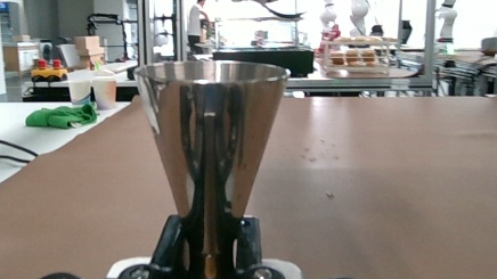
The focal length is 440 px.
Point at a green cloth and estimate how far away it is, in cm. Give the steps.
Position in the image: (67, 116)
Endpoints: (25, 121), (96, 114)
Size in pixels = √((96 - 25)² + (121 - 114)²) = 71 px
Actual size ≈ 17.1 cm
Depth = focal length × actual size / size in pixels = 440 × 17.1 / 71 = 106.0 cm
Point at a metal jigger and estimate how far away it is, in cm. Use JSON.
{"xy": [211, 111], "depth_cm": 11.7}
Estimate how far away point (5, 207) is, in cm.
55.7
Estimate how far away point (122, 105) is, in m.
1.401
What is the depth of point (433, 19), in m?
2.028
